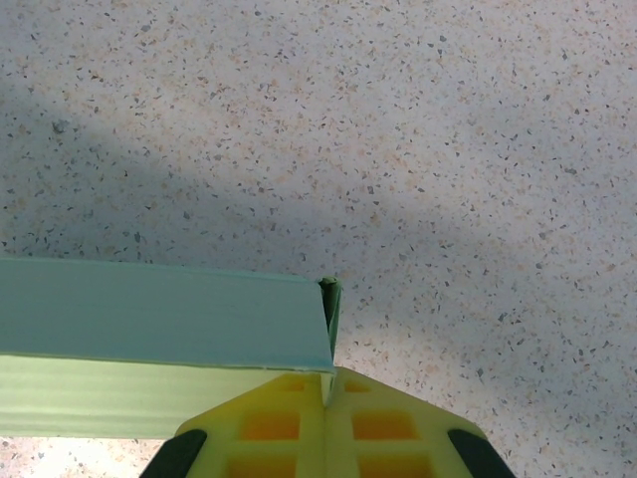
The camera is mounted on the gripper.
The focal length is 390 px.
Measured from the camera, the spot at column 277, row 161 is 21.0 centimetres away.
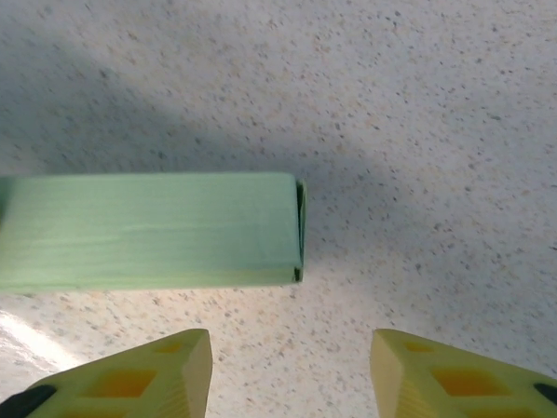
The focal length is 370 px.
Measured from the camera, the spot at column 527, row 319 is 24.2 centimetres away.
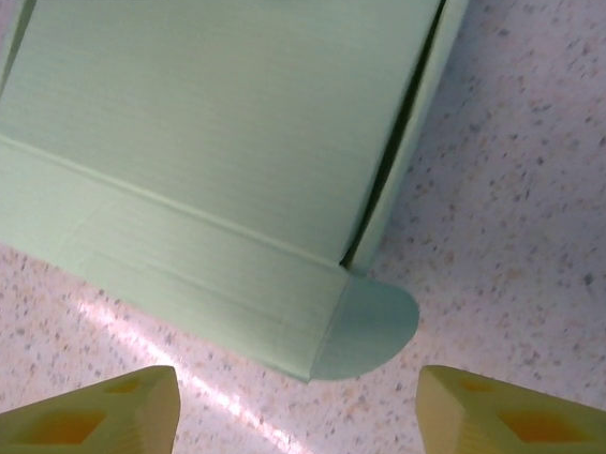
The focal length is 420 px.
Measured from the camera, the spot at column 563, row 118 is 16.4 centimetres away.
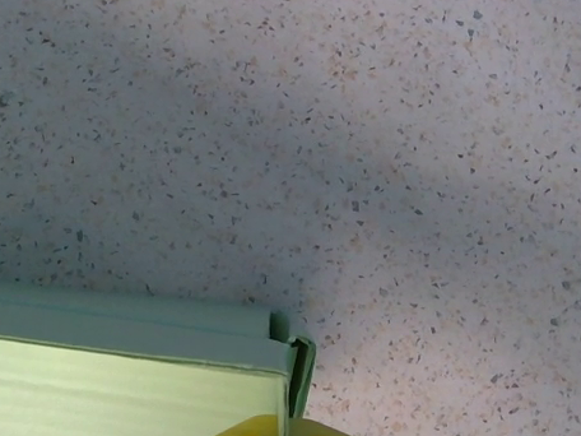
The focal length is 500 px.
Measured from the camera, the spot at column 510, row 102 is 23.4 centimetres away.
